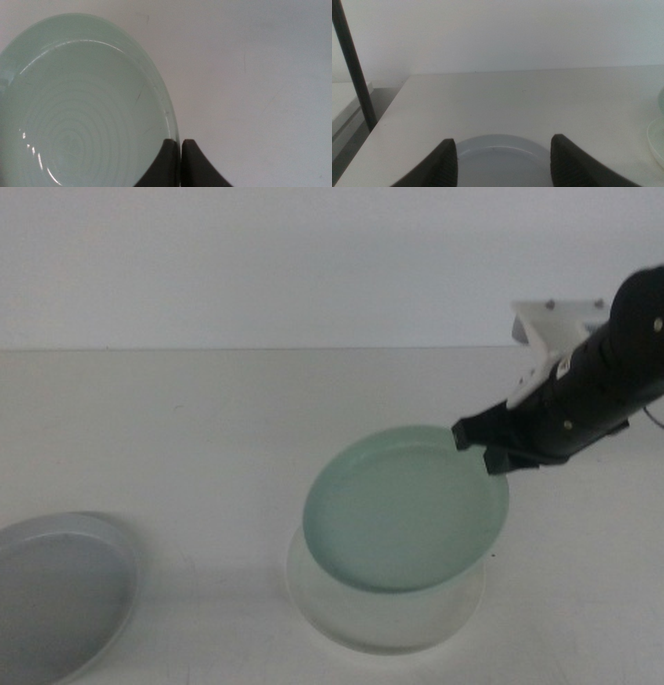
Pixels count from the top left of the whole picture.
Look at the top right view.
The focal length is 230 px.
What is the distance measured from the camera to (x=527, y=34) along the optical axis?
594mm

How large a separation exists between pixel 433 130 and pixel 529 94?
0.223 meters

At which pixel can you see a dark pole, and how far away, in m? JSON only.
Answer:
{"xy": [353, 68], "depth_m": 0.396}

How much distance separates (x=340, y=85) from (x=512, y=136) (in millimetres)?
453

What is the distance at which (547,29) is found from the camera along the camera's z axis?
1.931 feet

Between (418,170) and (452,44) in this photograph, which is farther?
(452,44)

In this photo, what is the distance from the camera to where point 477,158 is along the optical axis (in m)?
0.352

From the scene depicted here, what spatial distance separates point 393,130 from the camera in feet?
1.378

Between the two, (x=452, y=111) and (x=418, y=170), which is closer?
(x=418, y=170)

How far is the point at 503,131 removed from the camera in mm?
407

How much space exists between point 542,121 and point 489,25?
28.3 centimetres

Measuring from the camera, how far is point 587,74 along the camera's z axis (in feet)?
2.029

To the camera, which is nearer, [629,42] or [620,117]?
[620,117]

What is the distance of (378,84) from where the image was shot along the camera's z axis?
64.7cm

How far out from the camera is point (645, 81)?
570mm

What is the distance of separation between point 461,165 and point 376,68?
0.426m

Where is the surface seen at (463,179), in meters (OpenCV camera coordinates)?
(-0.047, 0.116, 0.320)

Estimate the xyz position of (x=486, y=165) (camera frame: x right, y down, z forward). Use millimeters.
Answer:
(-16, 103, 341)
